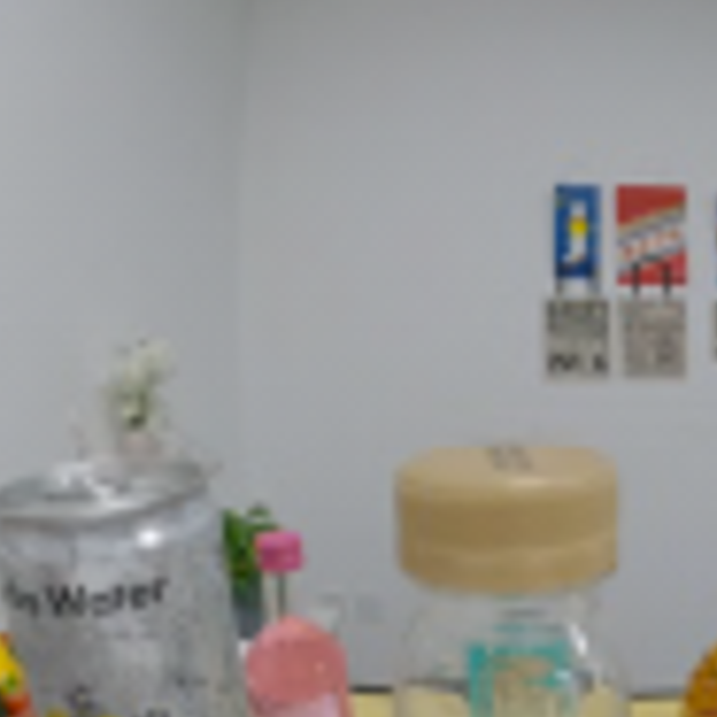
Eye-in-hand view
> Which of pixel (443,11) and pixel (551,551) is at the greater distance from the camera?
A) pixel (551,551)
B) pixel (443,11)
B)
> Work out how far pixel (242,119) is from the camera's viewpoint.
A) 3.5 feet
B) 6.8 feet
B)
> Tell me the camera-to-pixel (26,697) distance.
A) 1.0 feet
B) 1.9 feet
B)
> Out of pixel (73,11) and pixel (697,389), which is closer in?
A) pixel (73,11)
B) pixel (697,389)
A)
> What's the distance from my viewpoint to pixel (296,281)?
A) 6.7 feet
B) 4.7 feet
A)
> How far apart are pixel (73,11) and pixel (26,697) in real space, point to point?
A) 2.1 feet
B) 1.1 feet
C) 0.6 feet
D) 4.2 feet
D)
